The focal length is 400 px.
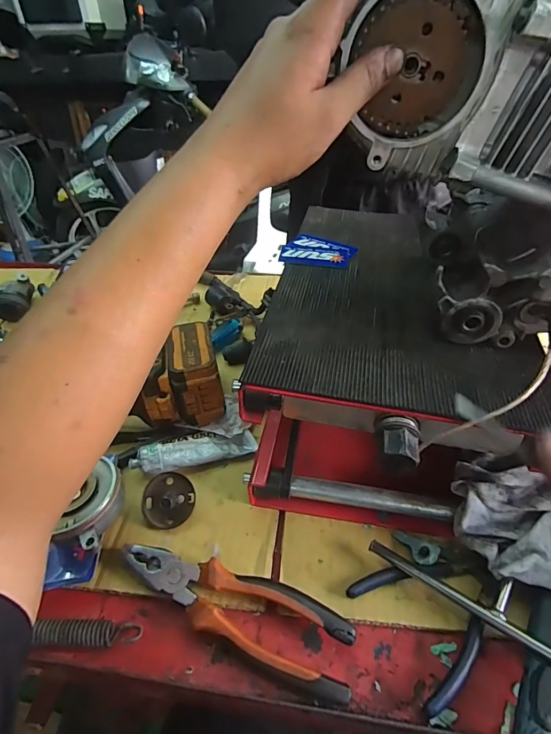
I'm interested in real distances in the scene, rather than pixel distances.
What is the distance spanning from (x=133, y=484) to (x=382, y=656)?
0.884 feet

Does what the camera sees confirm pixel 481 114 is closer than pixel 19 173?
Yes

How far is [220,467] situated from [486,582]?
0.257 m

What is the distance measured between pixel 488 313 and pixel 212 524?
29.8cm

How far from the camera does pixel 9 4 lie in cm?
187.7

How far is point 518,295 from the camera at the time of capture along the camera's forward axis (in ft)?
0.958

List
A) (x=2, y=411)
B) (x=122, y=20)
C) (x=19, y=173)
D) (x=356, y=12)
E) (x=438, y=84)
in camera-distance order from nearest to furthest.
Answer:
(x=2, y=411), (x=356, y=12), (x=438, y=84), (x=122, y=20), (x=19, y=173)

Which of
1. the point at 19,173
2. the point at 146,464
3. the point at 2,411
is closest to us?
the point at 2,411

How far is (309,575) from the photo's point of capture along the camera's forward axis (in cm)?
33.9

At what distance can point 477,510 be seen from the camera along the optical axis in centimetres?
32.3

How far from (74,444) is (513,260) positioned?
316mm

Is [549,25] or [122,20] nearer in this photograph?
[549,25]

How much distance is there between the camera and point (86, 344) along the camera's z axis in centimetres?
21.2

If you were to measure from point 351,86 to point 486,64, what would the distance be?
3.08 inches

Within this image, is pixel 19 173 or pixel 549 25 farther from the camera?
pixel 19 173

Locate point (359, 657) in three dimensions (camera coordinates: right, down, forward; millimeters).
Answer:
(63, 219, 300)

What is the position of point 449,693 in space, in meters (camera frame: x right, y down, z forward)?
(0.118, 0.220, 0.270)

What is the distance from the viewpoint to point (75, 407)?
0.211 meters

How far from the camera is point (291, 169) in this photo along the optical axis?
0.810ft

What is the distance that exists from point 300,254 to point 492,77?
8.89 inches

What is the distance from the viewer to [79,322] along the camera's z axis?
0.211m

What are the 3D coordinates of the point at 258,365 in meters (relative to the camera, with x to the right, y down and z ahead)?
(-0.012, -0.001, 0.295)

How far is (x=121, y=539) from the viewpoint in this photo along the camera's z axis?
0.366 meters
